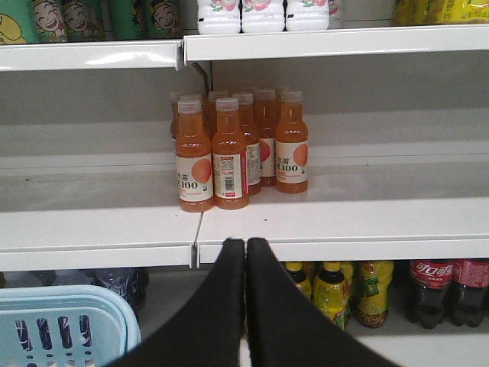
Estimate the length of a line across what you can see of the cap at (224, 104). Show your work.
Physical span ≈ 3.8 cm
Opposite edges: (216, 104), (238, 104)
Span in the image = 238 − 216 = 22 px
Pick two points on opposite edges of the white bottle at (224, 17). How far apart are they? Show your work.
Physical span ≈ 6.0 cm
Opposite edges: (198, 17), (239, 17)
Span in the image = 239 − 198 = 41 px
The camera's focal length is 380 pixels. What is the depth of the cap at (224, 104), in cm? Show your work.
Distance from the camera = focal length × physical span / span in the image = 380 × 3.8 / 22 = 65.6 cm
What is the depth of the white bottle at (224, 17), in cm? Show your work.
Distance from the camera = focal length × physical span / span in the image = 380 × 6.0 / 41 = 55.6 cm
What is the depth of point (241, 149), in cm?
65.6
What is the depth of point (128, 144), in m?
0.88
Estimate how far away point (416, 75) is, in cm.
82.4
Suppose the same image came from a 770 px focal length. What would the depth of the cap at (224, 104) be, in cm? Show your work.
Distance from the camera = focal length × physical span / span in the image = 770 × 3.8 / 22 = 133.0 cm
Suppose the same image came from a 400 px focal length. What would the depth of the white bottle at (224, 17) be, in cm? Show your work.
Distance from the camera = focal length × physical span / span in the image = 400 × 6.0 / 41 = 58.5 cm
